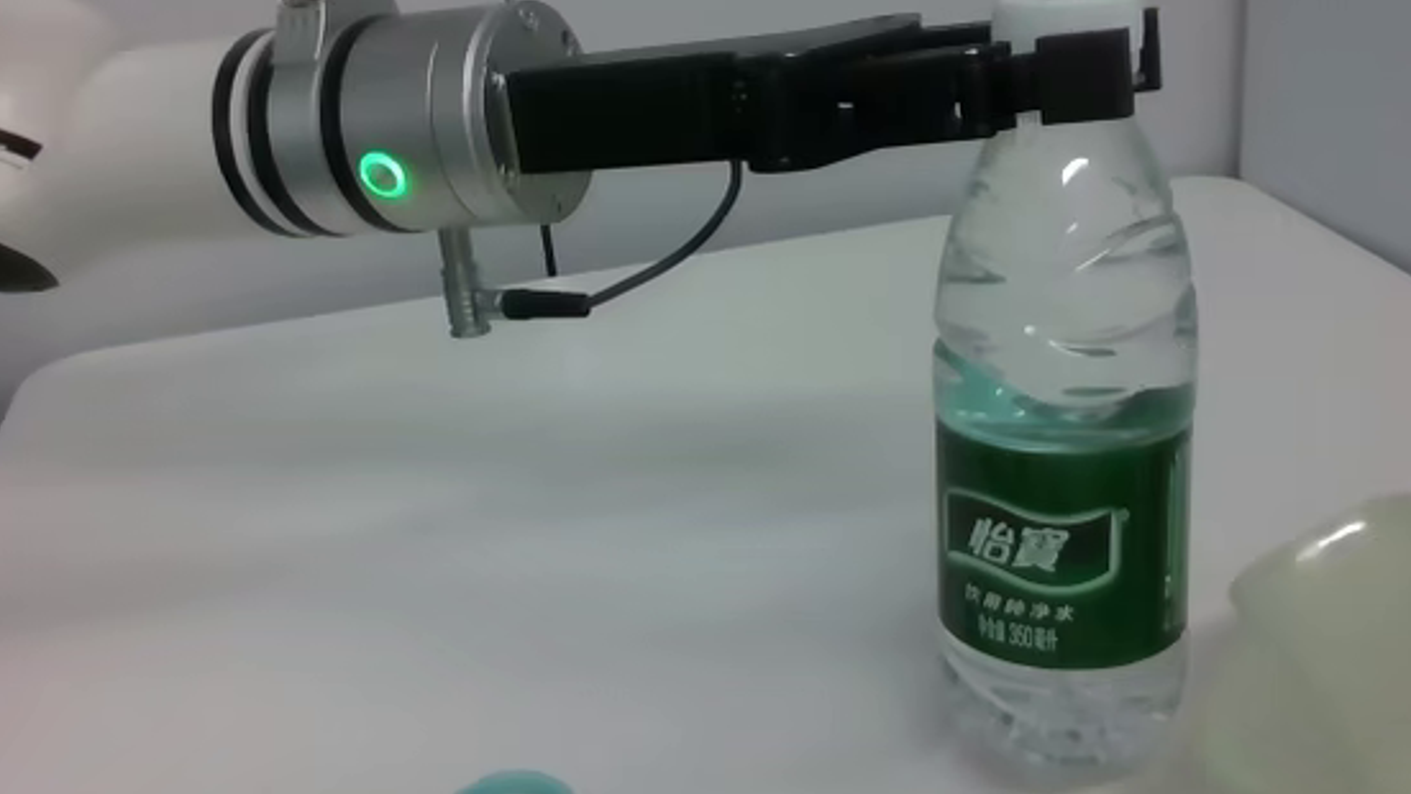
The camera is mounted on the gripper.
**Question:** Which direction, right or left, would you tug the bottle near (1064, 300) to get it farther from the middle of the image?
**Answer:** right

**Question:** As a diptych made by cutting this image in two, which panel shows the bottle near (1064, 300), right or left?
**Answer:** right

